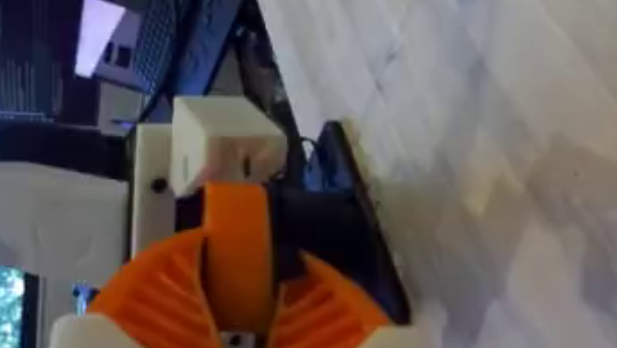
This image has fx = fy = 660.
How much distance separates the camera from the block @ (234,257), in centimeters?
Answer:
17.6 cm
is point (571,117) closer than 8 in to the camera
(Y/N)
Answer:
N
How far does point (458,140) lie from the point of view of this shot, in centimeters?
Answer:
41.2 cm
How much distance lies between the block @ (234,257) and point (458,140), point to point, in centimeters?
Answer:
26.4 cm
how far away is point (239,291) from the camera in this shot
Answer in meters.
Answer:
0.173 m
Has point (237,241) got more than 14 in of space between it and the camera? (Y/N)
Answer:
N
